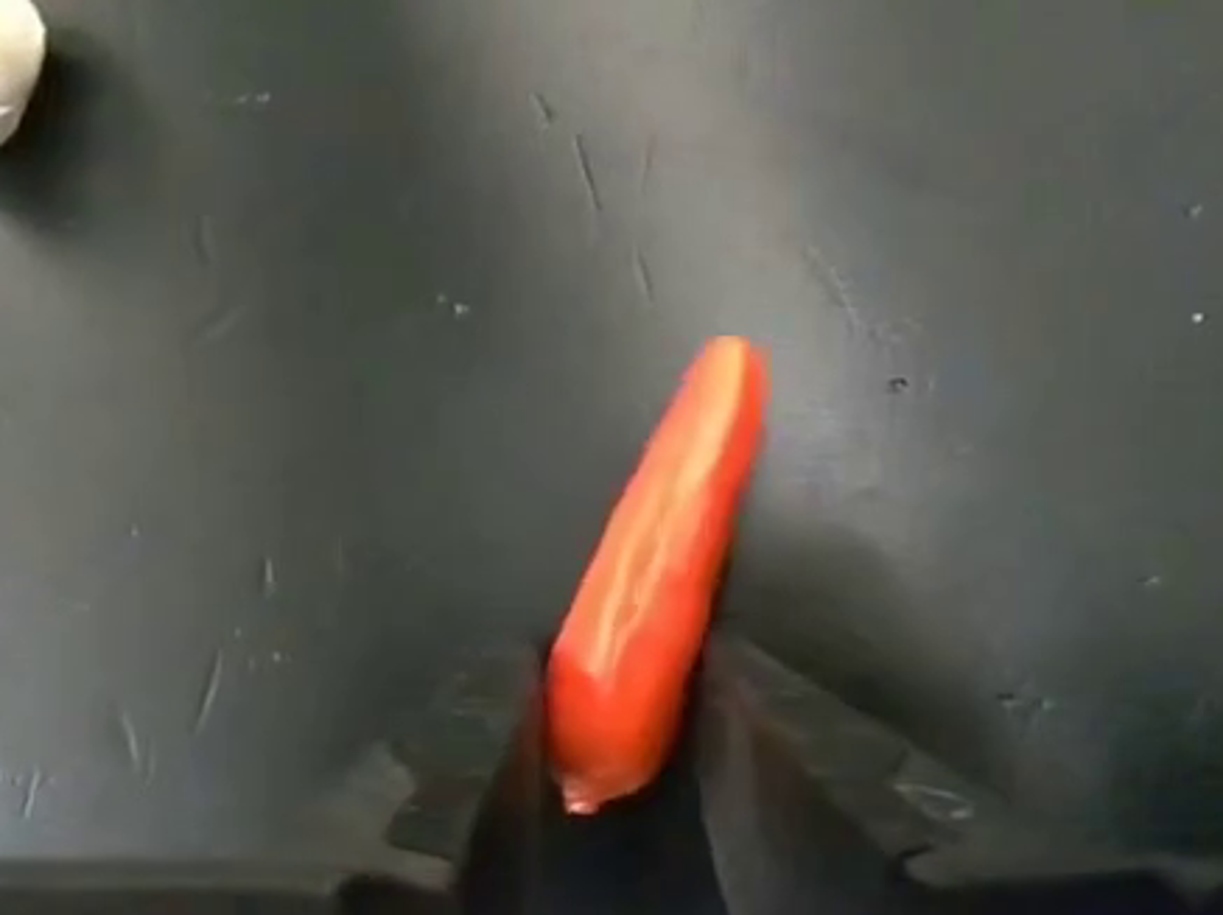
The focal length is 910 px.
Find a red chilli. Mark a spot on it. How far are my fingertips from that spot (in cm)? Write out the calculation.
Where the fingertips would meet: pixel (618, 671), depth ≈ 11.0 cm
Red chilli: pixel (653, 563), depth ≈ 9.6 cm
Forward = object depth - fingertip depth = 9.6 - 11.0 = -1.4 cm
Right of the fingertips ≈ 0.2 cm
Down from the fingertips ≈ -1.4 cm
Distance = √(forward² + right² + down²) = √((-1.4)² + 0.2² + (-1.4)²) = 2.0 cm
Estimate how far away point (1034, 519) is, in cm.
10.0
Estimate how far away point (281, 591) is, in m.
0.118
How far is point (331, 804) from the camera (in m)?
0.065
